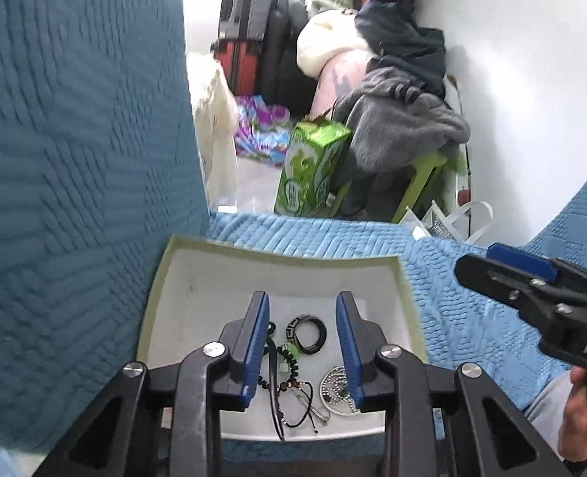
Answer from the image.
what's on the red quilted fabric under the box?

the fabric is blue, not red

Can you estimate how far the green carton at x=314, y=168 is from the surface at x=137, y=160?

64cm

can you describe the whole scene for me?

a black gripper with blue-lined jaws is over a shallow white box holding black cords, dark rings and a silver coil, all set on blue quilted fabric. another similar gripper comes in from the right with part of a hand near it. behind are a green carton, a pile of clothes on a lime green seat and some bags.

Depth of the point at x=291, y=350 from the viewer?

30cm

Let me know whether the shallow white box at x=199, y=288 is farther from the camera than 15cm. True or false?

true

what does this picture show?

it shows a gripper above an open white box of small jewelry-like items on a blue quilted cover, with clothes and other household stuff in the background.

